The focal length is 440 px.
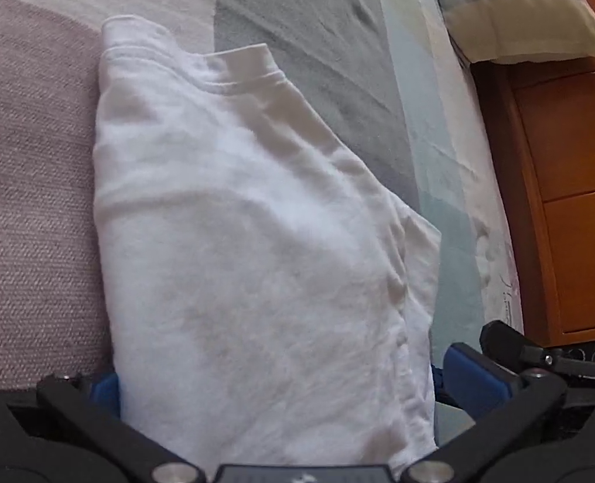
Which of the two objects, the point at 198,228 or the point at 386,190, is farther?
the point at 386,190

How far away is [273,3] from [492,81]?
29.34 inches

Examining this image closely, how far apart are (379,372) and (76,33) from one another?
21.4 centimetres

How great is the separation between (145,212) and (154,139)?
0.025 m

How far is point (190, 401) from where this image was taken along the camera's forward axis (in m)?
0.123

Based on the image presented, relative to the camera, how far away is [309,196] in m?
0.207

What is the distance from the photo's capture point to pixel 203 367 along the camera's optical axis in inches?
5.12

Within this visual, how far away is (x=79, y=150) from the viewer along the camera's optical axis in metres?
0.128

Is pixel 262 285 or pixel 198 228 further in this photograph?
pixel 262 285

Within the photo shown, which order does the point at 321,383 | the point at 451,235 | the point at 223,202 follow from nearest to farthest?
the point at 223,202 → the point at 321,383 → the point at 451,235

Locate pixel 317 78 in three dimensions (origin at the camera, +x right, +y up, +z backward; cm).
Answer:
(1.3, 10.7, -27.2)

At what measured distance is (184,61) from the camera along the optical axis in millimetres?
163

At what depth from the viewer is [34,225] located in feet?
0.366

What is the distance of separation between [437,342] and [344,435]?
0.197 metres

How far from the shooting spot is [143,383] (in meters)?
0.115

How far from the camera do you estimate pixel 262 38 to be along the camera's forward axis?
231mm

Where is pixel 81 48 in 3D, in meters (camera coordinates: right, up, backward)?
(-0.079, 0.070, -0.133)
